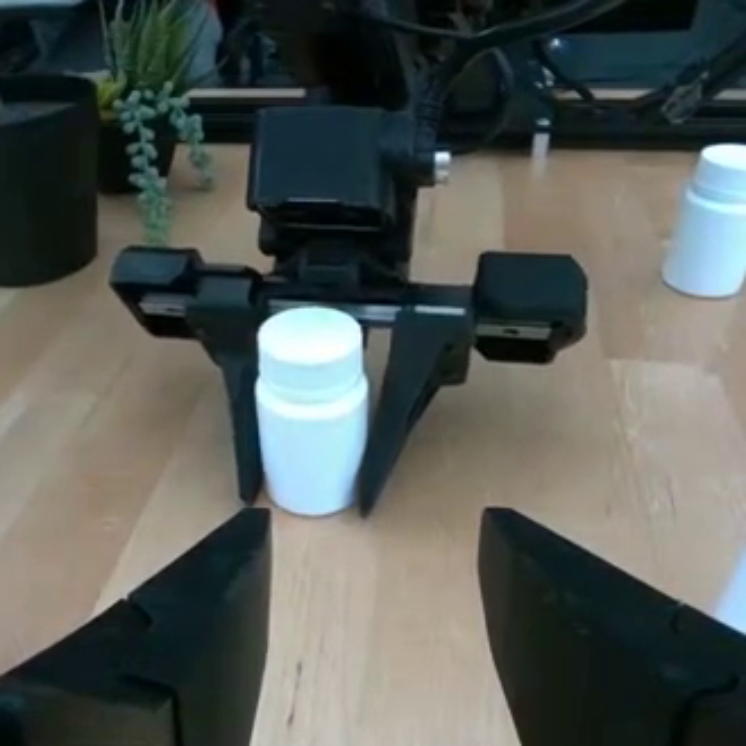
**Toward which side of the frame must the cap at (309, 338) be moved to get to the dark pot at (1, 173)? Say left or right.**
left

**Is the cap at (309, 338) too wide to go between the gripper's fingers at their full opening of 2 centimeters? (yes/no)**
Yes.

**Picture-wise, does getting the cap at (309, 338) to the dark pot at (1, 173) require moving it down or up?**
up

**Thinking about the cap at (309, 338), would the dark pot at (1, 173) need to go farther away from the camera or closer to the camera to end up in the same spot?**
closer

